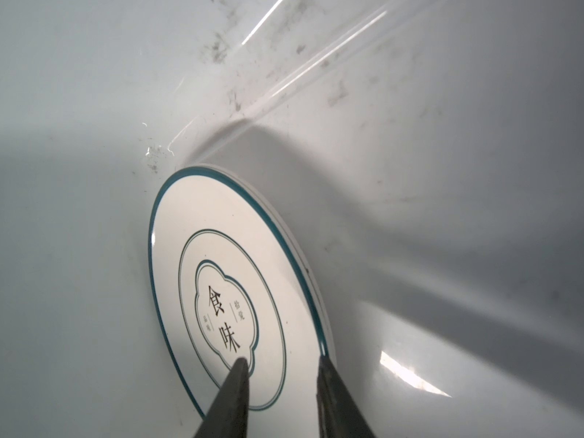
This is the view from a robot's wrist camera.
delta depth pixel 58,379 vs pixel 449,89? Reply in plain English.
About 8.2 cm further away.
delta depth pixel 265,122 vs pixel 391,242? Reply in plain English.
About 2.5 cm further away.
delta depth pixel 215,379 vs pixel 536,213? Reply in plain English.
About 11.2 cm further away.
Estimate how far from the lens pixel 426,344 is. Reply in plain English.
The camera is 9.6 cm from pixel 426,344.
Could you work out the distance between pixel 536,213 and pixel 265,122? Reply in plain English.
About 10.3 cm apart.
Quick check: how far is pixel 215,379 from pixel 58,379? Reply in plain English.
The distance is about 10.7 cm.
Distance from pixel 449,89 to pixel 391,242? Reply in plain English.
About 5.0 cm apart.
